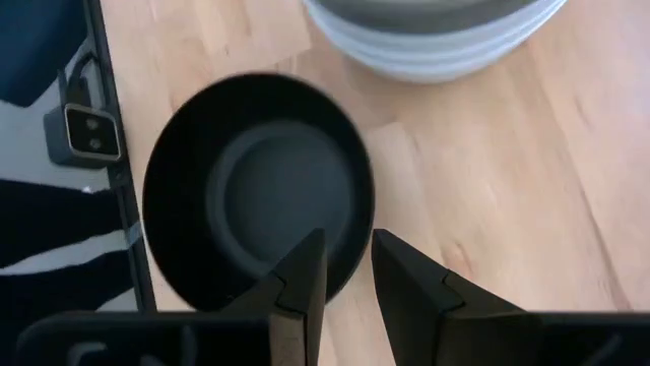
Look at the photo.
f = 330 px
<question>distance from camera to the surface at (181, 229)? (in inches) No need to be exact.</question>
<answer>10</answer>
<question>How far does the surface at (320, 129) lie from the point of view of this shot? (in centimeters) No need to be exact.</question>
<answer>24</answer>
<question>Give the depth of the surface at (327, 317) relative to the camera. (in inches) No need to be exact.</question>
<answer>9</answer>
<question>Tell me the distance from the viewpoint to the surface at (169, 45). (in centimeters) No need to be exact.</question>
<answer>30</answer>
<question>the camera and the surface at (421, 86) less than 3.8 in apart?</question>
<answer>No.</answer>
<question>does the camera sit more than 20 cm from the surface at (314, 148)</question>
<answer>Yes.</answer>
